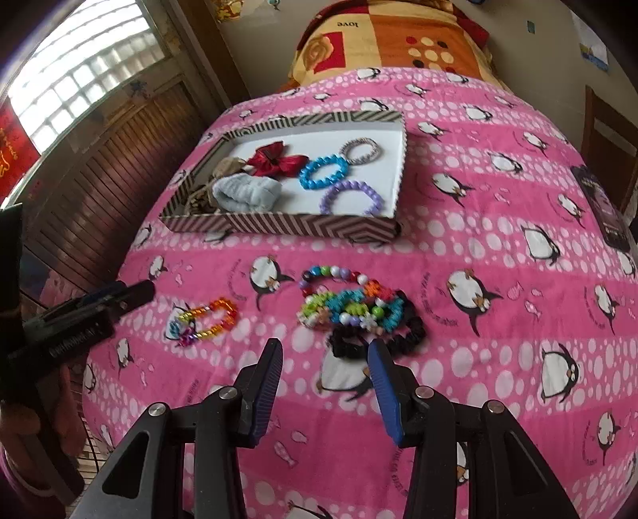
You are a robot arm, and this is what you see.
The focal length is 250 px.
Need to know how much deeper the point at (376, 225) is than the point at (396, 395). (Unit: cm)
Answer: 12.9
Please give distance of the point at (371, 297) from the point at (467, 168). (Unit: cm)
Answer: 22.5
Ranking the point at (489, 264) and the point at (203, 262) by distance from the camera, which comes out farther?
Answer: point at (203, 262)
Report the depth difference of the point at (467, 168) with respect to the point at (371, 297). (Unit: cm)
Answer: 6.0
